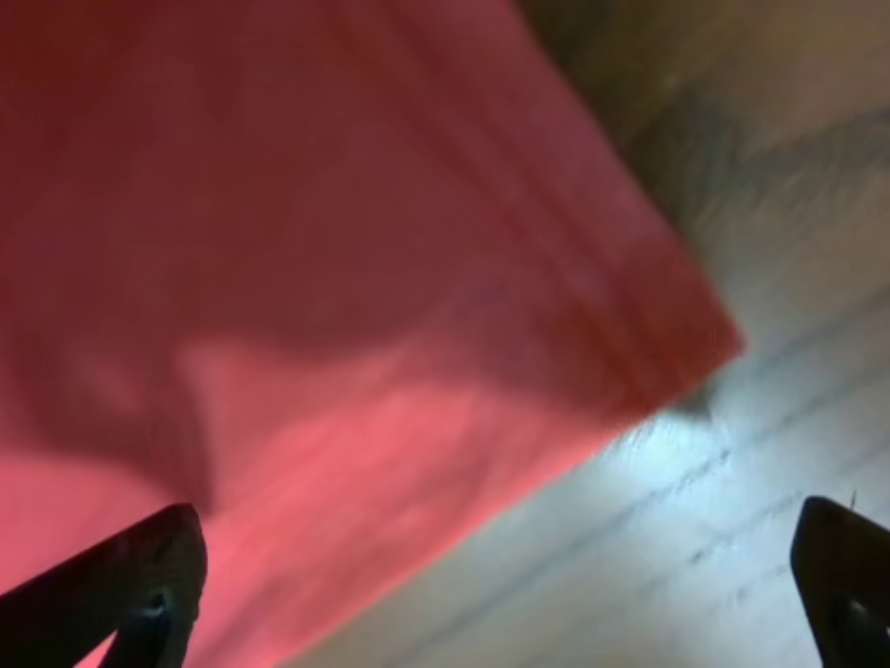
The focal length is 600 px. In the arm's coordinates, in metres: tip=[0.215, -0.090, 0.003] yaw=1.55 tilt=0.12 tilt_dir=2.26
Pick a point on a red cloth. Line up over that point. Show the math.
Red cloth: pixel (306, 294)
Where the gripper would land: (483, 483)
Gap right in the image ≈ -0.029 m
Gap up in the image ≈ 0.038 m
Image right, in the arm's axes = (cos(yaw), sin(yaw)) = (cos(1.55), sin(1.55)) = (0.021, 1.000)
Image up, in the arm's axes = (-sin(yaw), cos(yaw)) = (-1.000, 0.021)
Move = gap right × image right + gap up × image up = -0.029 × (0.021, 1.000) + 0.038 × (-1.000, 0.021) = (-0.039, -0.028) m
Goal = tip + move = (0.215, -0.090) + (-0.039, -0.028) = (0.176, -0.118) m
Distance to move = √((-0.039)² + (-0.028)²) = 0.048 m
Lined up before the move (within 0.02 m)? 0.048 ≥ 0.02, so no
